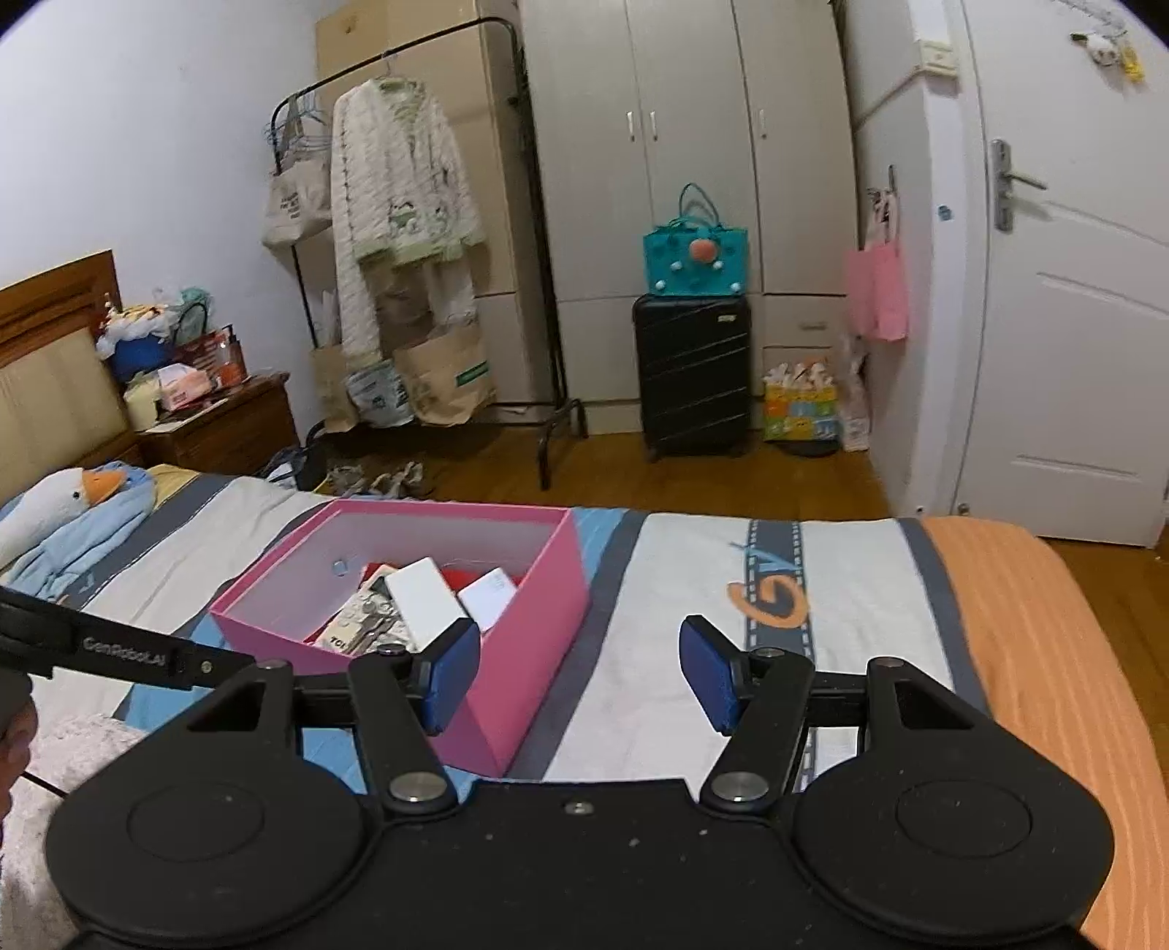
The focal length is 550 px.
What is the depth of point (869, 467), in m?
1.600
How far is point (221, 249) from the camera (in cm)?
140.0
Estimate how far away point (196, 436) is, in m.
1.113
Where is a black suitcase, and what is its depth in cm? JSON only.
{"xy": [692, 341], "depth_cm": 156.3}
